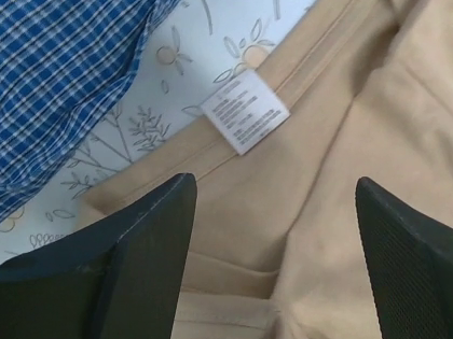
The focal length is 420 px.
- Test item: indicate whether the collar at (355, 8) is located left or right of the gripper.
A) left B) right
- B)
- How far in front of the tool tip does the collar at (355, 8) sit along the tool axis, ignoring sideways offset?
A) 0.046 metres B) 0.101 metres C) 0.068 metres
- B)
